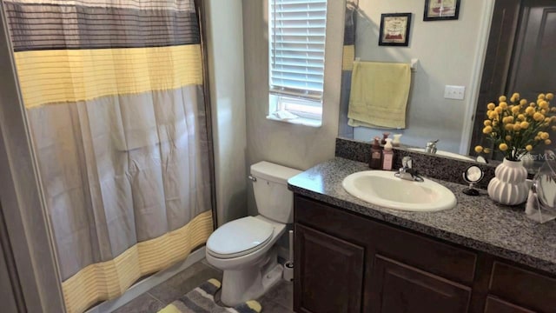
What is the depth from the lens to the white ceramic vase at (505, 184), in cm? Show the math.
Opposite edges: (505, 158), (505, 205)
Physical span across the view ≈ 19.2 cm
Span in the image = 205 - 158 = 47 px
Focal length ≈ 370 px
Depth = focal length × physical span / span in the image = 370 × 19.2 / 47 = 151.1 cm
